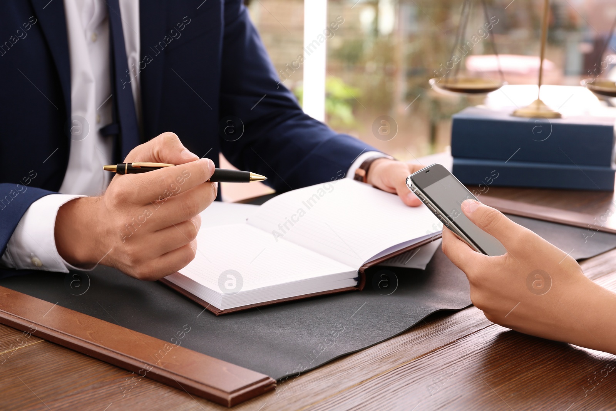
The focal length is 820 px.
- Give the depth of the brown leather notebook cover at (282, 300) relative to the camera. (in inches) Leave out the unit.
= 25.9
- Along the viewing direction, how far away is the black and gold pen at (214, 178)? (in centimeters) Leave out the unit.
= 67.5
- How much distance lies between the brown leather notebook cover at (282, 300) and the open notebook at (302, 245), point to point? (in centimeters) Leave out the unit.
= 10.0
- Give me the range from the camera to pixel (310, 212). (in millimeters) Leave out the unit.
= 787
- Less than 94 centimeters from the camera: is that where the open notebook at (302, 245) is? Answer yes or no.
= yes
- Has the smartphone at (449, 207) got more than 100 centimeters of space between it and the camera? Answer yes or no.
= no
